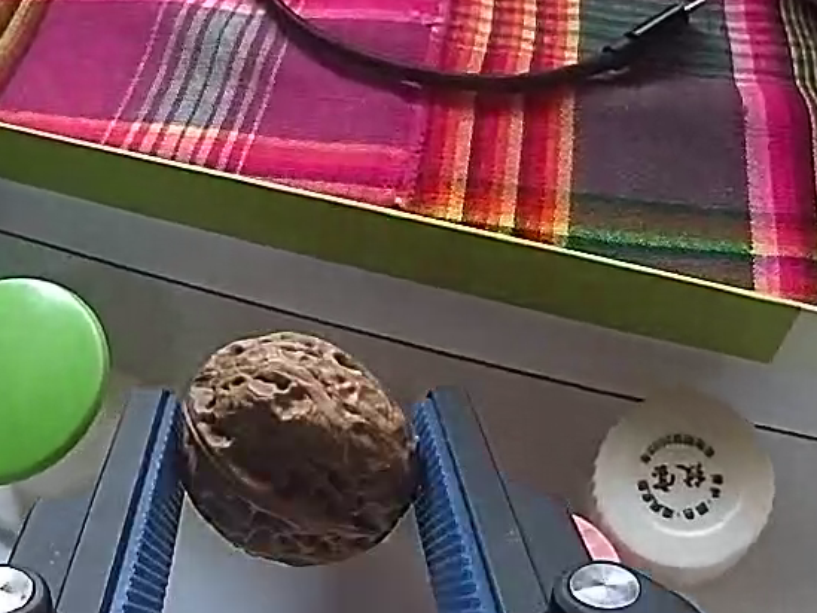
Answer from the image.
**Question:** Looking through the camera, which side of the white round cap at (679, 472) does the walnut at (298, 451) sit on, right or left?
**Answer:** left

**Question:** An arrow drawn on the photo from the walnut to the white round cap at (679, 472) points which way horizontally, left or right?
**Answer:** right

